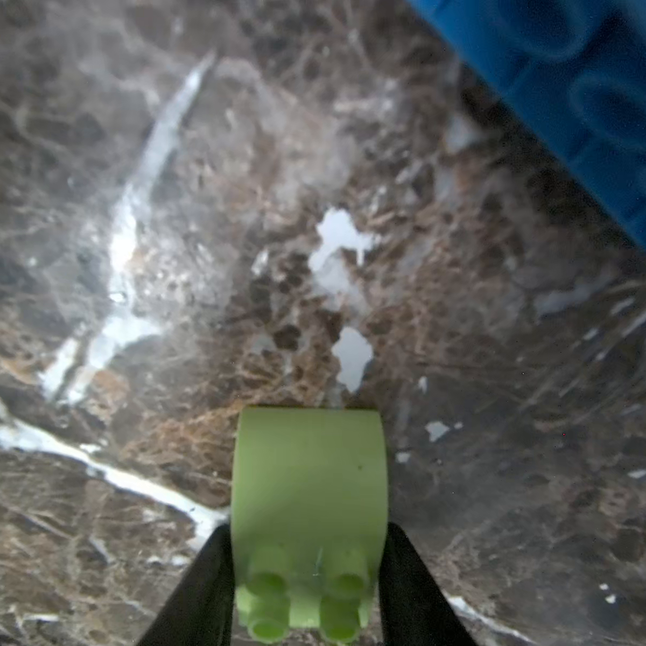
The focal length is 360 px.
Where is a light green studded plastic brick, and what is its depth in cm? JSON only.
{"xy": [309, 463], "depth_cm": 7.5}
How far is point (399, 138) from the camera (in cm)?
6.0
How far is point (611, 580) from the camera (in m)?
0.113
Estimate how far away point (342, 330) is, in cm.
7.6
